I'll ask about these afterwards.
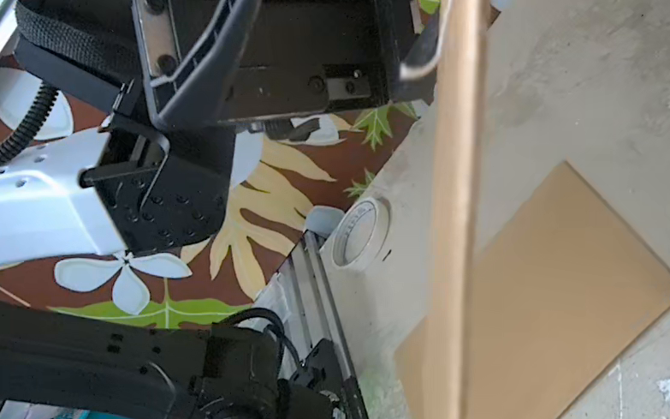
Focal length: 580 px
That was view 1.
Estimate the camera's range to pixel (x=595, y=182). 44 cm
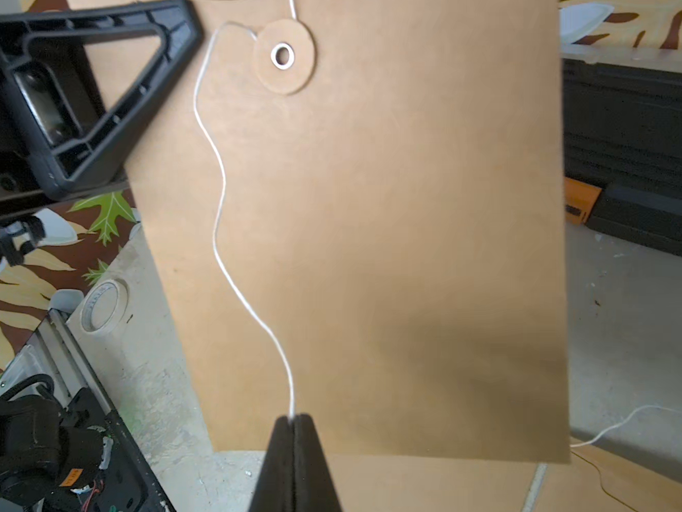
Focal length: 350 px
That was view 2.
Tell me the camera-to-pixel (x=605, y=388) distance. 34 cm
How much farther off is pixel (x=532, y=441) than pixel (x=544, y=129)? 4 cm
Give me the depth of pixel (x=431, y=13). 11 cm
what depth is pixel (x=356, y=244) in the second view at 14 cm
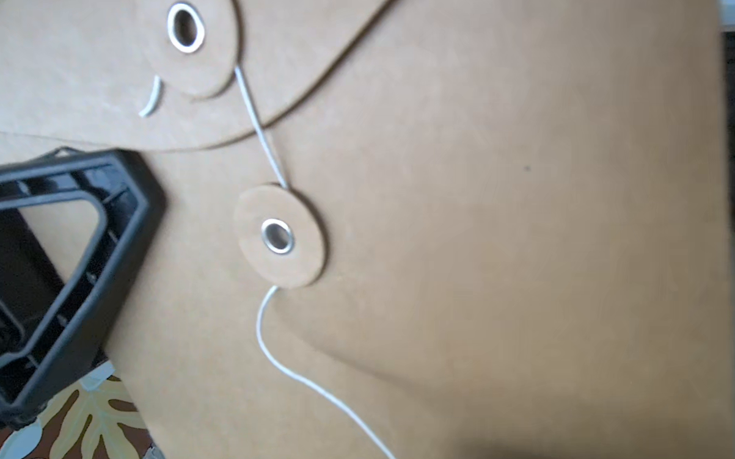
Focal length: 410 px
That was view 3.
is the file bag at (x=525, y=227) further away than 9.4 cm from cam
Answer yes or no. no
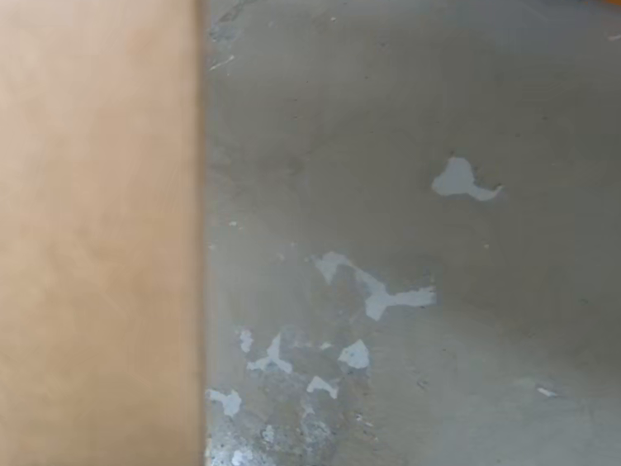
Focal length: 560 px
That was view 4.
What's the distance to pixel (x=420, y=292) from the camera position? 31 cm
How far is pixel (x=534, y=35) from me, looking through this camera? 34 cm
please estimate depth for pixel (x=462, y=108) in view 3 7 cm
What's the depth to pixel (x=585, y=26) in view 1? 54 cm
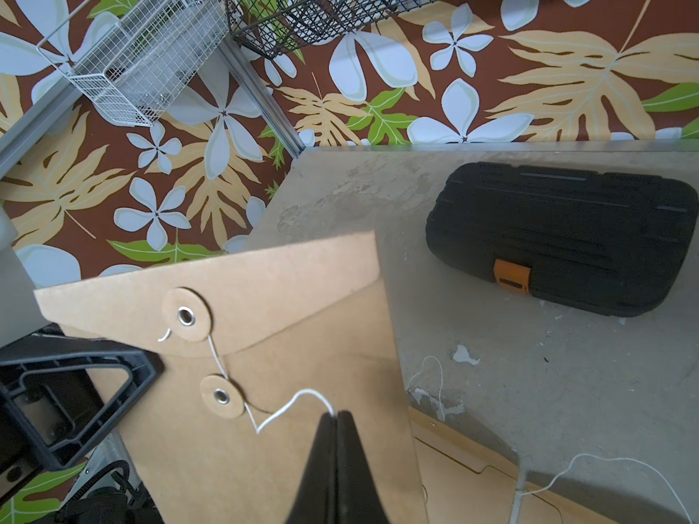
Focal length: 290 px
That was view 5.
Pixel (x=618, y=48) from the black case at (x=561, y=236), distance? 23 cm
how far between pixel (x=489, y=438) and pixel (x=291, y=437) 29 cm
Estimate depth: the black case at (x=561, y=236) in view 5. 34 cm
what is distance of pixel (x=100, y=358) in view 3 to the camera 14 cm
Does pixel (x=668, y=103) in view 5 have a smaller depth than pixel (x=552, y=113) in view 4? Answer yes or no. no
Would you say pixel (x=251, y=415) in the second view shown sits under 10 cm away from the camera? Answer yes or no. no
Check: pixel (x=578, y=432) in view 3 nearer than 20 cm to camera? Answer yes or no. yes
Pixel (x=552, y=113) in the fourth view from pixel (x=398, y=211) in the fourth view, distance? 8 cm
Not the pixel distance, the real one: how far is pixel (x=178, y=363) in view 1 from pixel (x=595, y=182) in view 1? 37 cm
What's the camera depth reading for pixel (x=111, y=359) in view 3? 14 cm
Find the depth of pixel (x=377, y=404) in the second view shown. 16 cm
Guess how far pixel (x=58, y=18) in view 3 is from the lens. 10 cm
